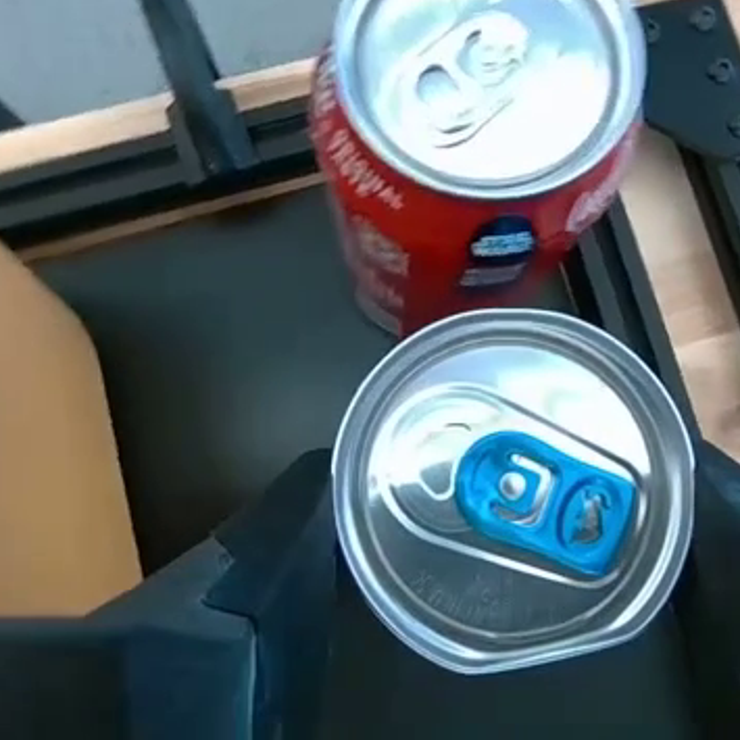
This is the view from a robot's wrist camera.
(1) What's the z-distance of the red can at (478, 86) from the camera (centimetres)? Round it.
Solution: 12 centimetres, roughly.
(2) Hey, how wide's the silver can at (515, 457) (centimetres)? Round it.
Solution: Around 5 centimetres, I'd say.
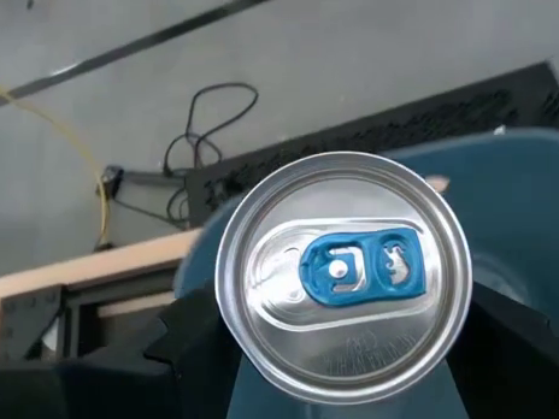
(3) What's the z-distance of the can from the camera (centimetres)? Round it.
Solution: 8 centimetres, roughly.
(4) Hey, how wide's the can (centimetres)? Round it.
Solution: Around 5 centimetres, I'd say.
